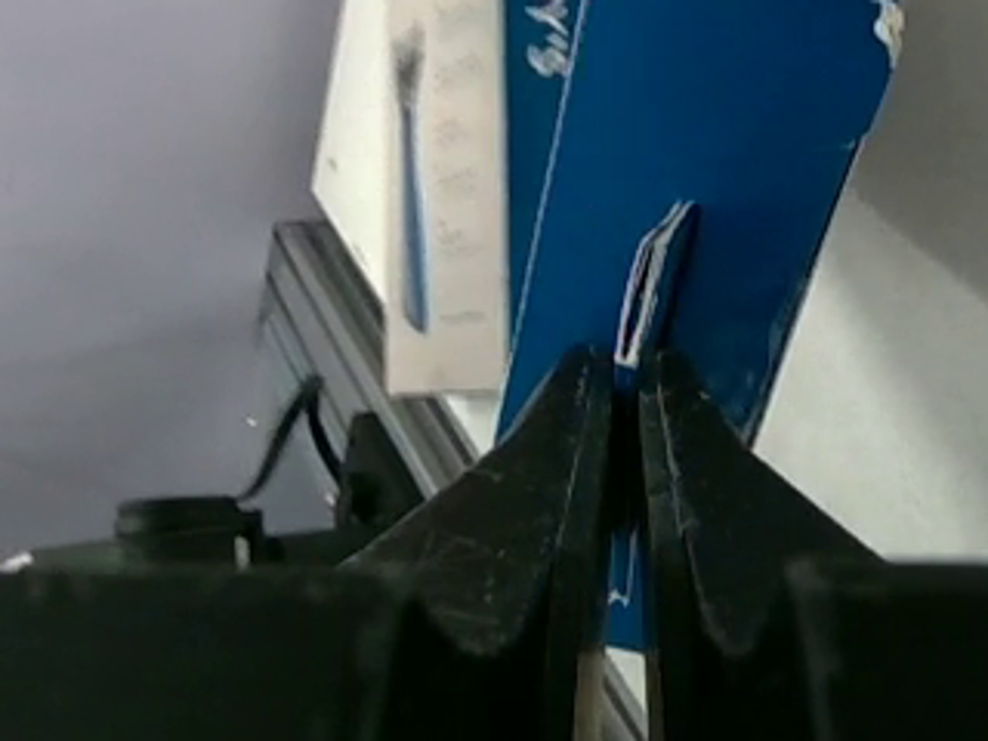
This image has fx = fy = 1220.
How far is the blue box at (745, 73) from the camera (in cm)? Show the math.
Physical size ≈ 3.3 cm
Edge pixels: (574, 38), (879, 101)
Apparent size = √((879 - 574)² + (101 - 38)²) = 311 px
Depth = focal length × physical size / apparent size = 1220 × 3.3 / 311 = 12.9 cm
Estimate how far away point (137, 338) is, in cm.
72.1
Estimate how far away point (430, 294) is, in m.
0.444
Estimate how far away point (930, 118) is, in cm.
28.1
